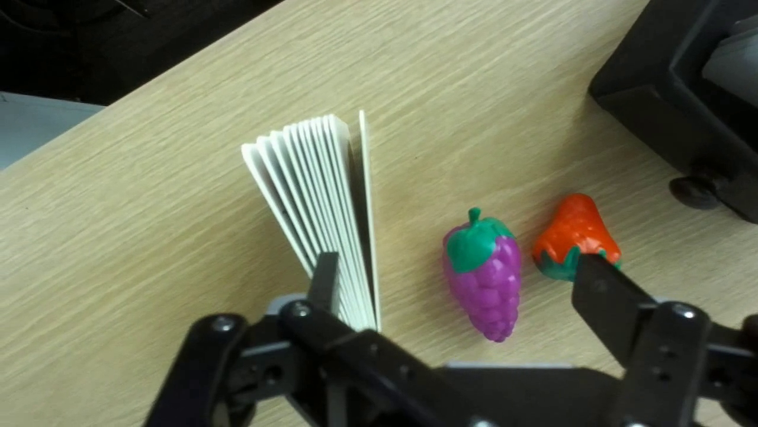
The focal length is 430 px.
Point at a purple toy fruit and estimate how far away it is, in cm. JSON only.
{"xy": [482, 278], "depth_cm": 22.8}
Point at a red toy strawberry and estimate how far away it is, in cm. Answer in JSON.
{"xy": [574, 235], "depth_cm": 23.5}
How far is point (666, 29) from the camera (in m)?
0.208
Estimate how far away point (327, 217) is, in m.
0.164
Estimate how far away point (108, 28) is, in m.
0.996
